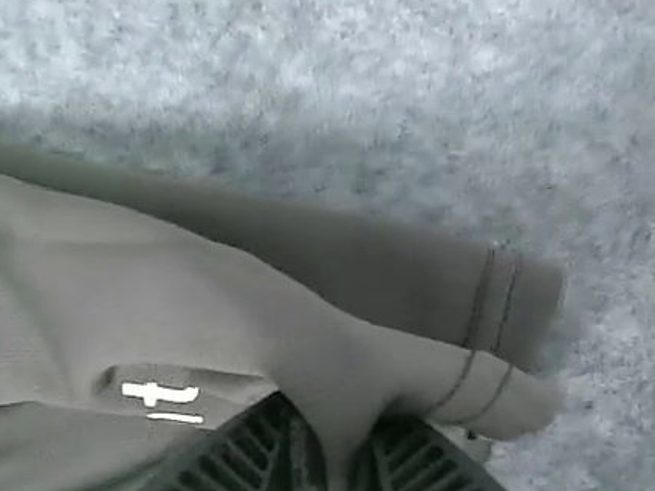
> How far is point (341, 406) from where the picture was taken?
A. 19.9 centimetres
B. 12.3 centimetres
B. 12.3 centimetres
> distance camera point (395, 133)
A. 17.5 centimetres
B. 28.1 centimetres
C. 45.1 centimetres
A. 17.5 centimetres
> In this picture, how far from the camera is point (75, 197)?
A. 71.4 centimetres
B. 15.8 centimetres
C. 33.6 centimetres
B. 15.8 centimetres
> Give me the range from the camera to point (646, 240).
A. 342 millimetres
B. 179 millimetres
B. 179 millimetres
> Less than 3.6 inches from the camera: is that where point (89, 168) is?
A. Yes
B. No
B. No
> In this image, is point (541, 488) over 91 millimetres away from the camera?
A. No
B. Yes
B. Yes
